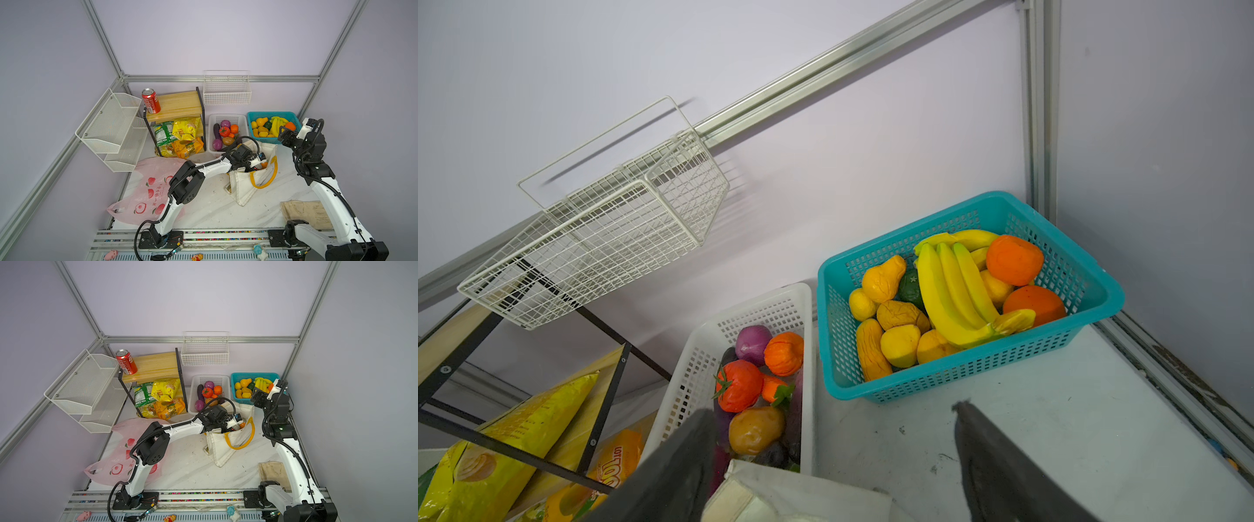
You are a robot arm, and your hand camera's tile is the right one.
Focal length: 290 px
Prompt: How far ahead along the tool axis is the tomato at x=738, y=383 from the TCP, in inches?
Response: Around 10.3 in

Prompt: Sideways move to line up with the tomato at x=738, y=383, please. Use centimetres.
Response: Left: 13.9 cm

